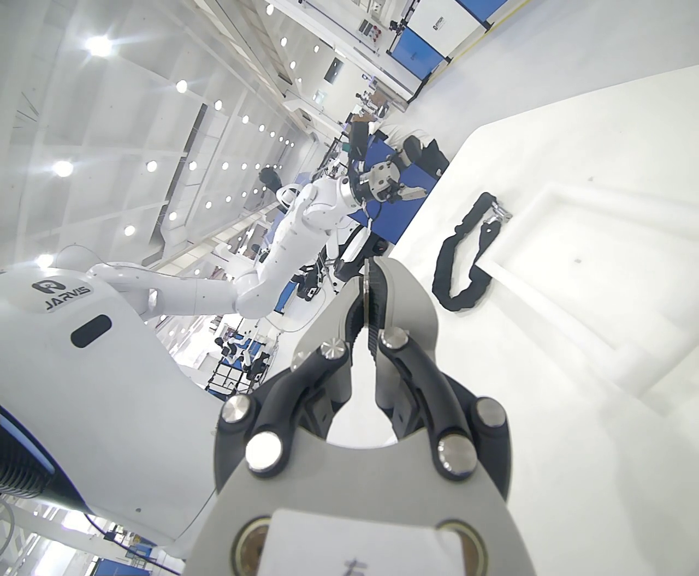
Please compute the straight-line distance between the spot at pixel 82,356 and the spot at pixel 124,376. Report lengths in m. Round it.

0.06 m

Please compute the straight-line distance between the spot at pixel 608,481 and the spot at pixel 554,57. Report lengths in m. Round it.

2.62 m

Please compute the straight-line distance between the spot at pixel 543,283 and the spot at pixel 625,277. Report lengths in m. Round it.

0.08 m

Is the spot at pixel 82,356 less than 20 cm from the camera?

nope

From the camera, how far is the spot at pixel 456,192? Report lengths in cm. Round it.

69 cm

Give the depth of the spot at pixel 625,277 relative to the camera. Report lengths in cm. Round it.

25 cm

